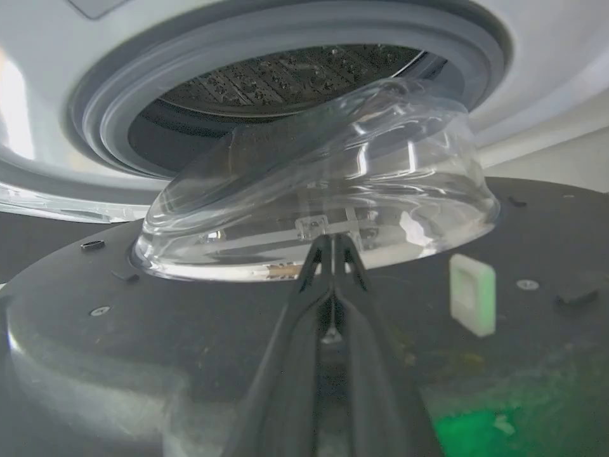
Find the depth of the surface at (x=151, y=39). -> 4.8 inches
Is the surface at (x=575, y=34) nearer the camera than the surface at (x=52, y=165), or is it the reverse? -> the surface at (x=575, y=34)
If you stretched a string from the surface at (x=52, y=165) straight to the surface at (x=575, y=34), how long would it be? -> 14.0 inches
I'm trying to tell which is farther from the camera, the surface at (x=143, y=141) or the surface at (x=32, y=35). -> the surface at (x=143, y=141)
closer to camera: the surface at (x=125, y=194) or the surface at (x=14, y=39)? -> the surface at (x=14, y=39)
